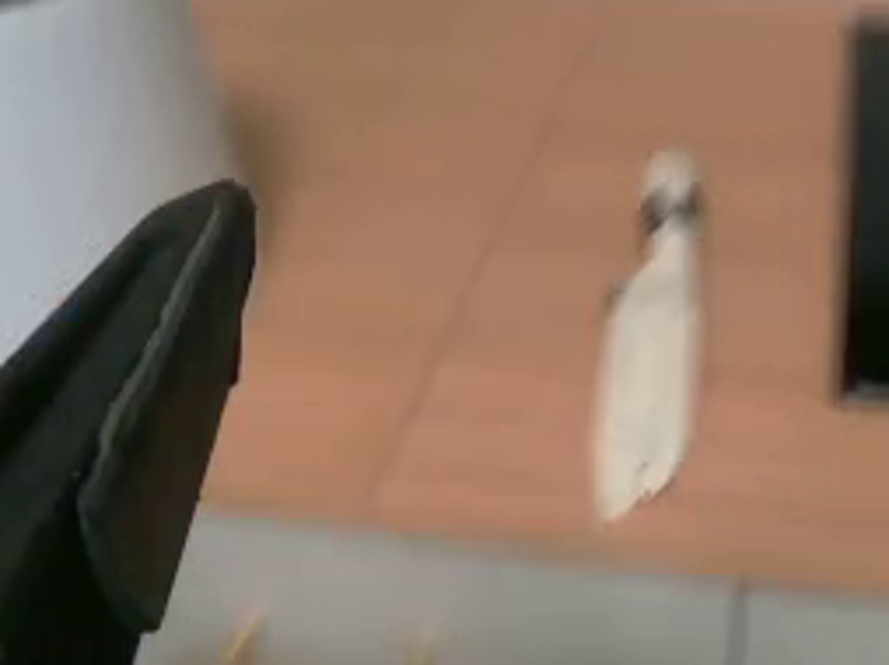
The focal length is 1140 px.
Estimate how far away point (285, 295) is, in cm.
56.1
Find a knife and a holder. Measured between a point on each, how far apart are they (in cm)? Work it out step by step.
Knife: at (649, 337), depth ≈ 50.8 cm
Holder: at (19, 113), depth ≈ 44.6 cm
Gap in the image plane ≈ 26.6 cm
Depth gap = 50.8 − 44.6 = 6.2 cm
Distance = √(gap in the image plane² + depth gap²) = √(26.6² + 6.2²) = 27.3 cm
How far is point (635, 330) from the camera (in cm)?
51.4
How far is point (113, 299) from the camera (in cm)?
9.9
